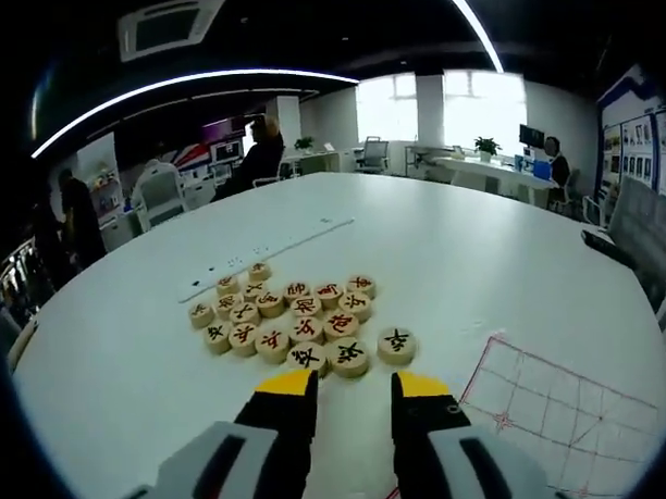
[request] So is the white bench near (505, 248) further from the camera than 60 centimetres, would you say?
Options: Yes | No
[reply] No
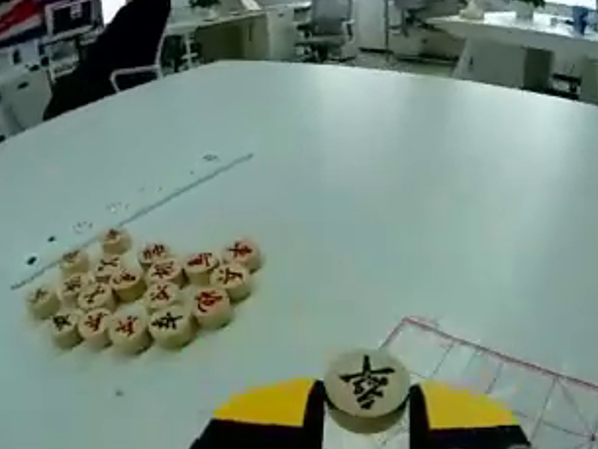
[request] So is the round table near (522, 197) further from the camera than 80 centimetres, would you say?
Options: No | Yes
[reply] No
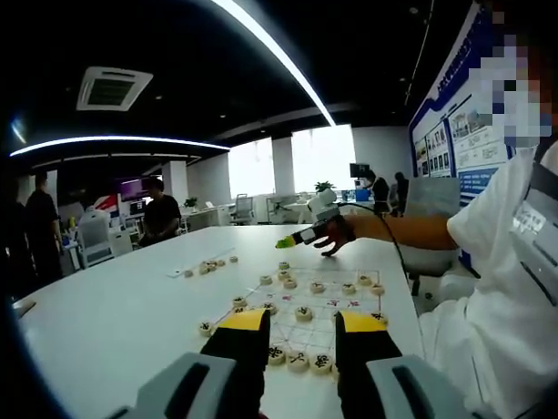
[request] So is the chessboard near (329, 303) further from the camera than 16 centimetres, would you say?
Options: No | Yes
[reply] Yes
